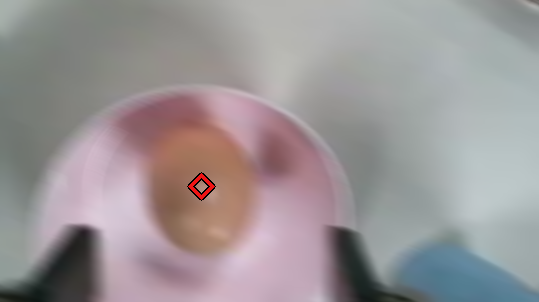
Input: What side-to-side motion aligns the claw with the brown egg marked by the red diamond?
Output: left: 0.008 meters
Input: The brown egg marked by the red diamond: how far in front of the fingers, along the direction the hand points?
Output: approximately 0.042 meters
